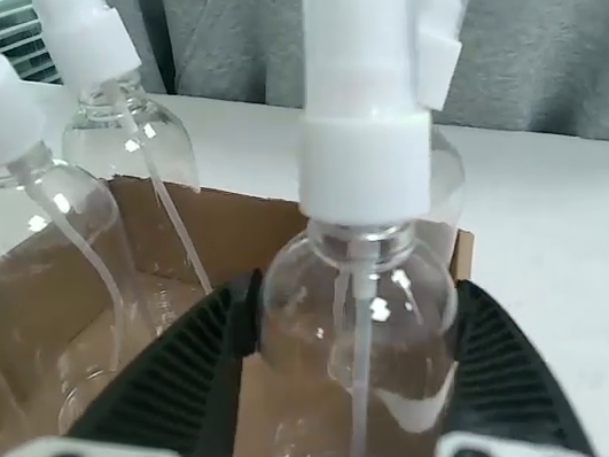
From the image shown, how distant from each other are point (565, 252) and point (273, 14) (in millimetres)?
249

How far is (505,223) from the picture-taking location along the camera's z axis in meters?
0.285

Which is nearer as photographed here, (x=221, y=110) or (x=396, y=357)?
(x=396, y=357)

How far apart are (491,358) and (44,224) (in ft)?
0.362

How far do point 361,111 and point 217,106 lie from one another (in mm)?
363

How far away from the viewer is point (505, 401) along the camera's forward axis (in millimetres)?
86

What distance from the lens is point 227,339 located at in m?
0.113

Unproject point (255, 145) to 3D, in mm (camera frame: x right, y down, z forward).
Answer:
(-36, -60, 375)

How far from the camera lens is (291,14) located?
0.363m

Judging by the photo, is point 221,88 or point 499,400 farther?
point 221,88

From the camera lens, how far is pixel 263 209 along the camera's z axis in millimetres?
206

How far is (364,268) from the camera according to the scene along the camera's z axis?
0.340 feet

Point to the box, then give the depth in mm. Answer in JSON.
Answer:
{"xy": [228, 222], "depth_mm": 213}

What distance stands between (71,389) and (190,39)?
30.2 cm

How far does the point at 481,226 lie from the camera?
0.925 ft

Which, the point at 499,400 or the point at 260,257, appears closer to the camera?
the point at 499,400

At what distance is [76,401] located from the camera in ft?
0.634

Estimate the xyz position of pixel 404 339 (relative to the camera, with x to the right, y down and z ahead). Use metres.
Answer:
(0.021, 0.023, 0.107)
